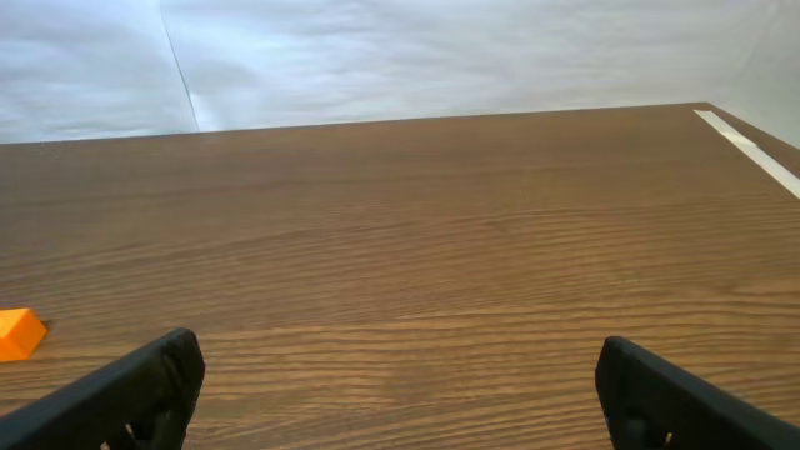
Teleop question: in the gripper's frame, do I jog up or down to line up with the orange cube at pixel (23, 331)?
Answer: For pointing at the orange cube at pixel (23, 331), the required vertical shift in gripper coordinates is down.
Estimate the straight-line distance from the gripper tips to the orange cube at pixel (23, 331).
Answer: The orange cube at pixel (23, 331) is 338 millimetres away.
